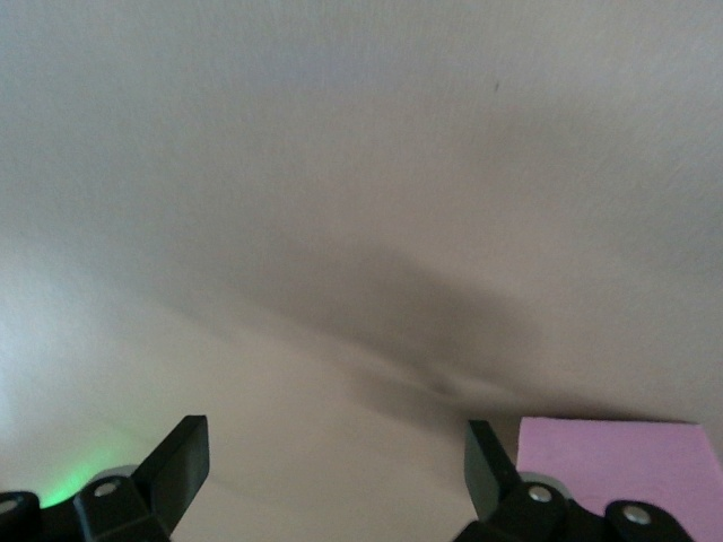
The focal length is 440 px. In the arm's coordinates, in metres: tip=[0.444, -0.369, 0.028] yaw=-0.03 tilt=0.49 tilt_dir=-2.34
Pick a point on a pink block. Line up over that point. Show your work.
Pink block: pixel (663, 465)
Spot straight below the gripper: (368, 383)
Error right in the image: about 0.108 m
Error up in the image: about 0.010 m (as if seen from straight overhead; perspective puts the point's pixel below the landing spot)
Image right, in the arm's axes = (cos(yaw), sin(yaw)) = (cos(-0.03), sin(-0.03)) = (1.000, -0.030)
Image up, in the arm's axes = (-sin(yaw), cos(yaw)) = (0.030, 1.000)
Move = error right * image right + error up * image up = 0.108 * (1.000, -0.030) + 0.010 * (0.030, 1.000) = (0.108, 0.007) m
Goal = tip + move = (0.444, -0.369) + (0.108, 0.007) = (0.552, -0.362) m
Distance to move = sqrt(0.108^2 + 0.007^2) = 0.108 m
Lined up before moving (within 0.02 m)? 0.108 >= 0.02, so no
